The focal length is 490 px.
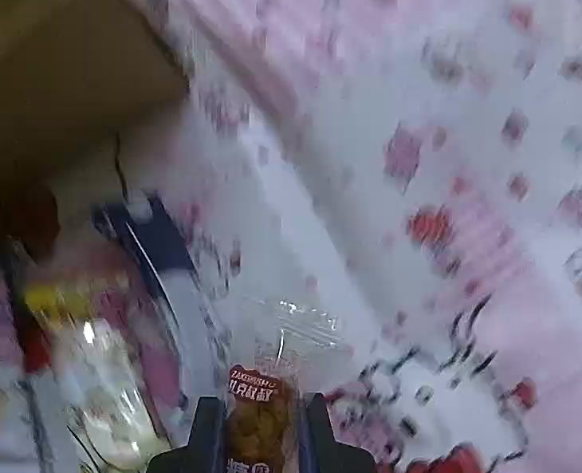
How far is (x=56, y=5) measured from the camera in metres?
0.09

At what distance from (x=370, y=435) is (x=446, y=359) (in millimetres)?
32

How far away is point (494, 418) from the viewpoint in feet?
0.41

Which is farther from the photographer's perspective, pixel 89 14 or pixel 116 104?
pixel 116 104

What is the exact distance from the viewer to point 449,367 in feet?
0.45

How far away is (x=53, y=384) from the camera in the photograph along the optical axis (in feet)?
0.46

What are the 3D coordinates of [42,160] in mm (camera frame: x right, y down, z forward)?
(-91, -30, 165)

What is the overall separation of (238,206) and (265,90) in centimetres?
4.4

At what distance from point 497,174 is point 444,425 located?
7.8cm

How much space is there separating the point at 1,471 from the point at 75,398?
0.04 metres

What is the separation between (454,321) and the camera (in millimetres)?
139

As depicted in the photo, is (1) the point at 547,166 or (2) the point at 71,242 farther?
(2) the point at 71,242

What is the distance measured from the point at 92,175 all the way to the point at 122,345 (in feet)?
0.26

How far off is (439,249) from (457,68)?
0.202ft

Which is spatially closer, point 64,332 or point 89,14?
point 89,14

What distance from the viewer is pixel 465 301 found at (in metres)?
0.14

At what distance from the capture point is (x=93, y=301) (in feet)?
0.48

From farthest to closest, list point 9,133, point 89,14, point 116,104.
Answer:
1. point 116,104
2. point 9,133
3. point 89,14

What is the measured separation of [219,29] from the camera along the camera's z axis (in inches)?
7.18

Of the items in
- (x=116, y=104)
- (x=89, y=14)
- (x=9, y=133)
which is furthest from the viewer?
(x=116, y=104)

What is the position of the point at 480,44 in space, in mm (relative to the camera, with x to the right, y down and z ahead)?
(66, -67, 152)

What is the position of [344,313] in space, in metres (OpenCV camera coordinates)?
(0.016, 0.023, 0.144)

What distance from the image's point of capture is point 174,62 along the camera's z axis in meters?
0.16
